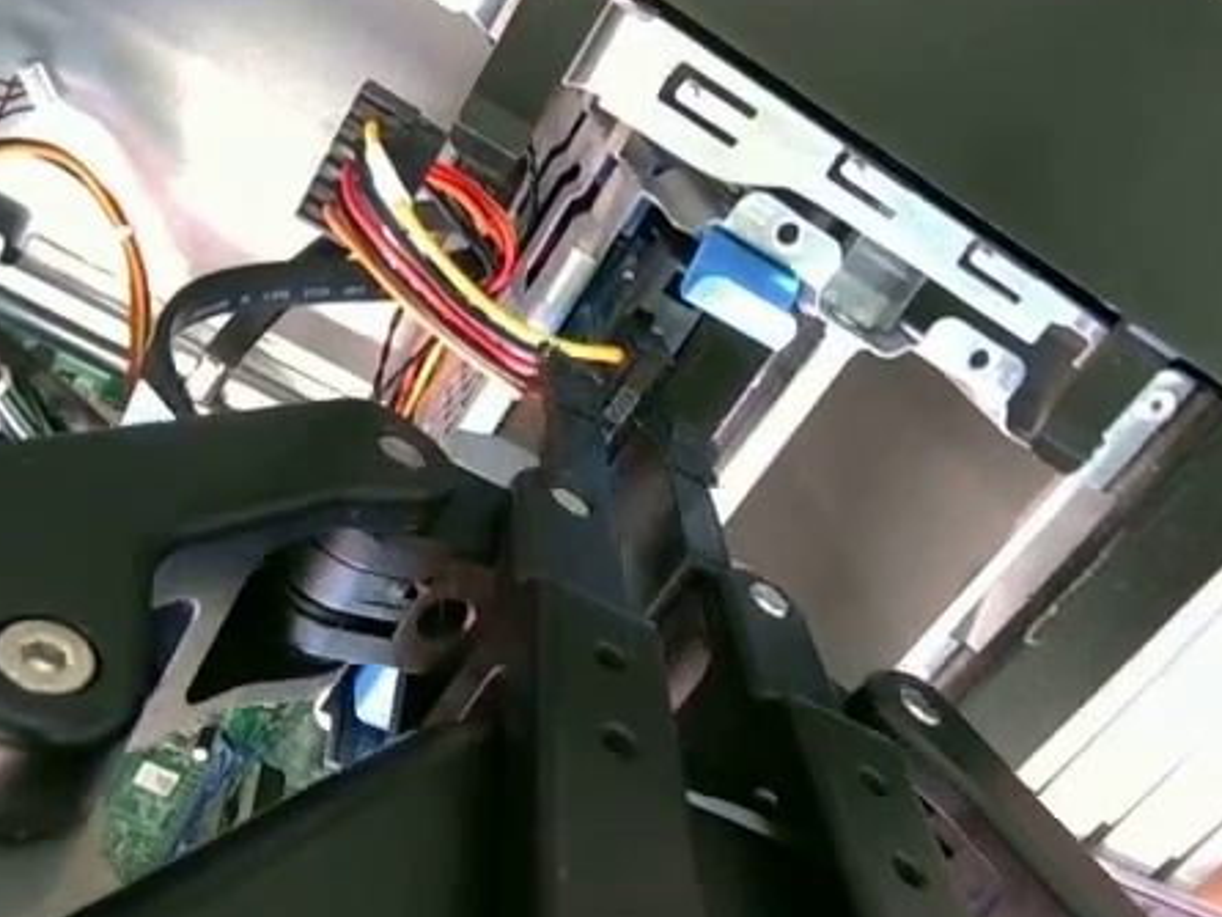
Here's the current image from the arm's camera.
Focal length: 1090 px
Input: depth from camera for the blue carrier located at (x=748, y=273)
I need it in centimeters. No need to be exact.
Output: Approximately 15cm.
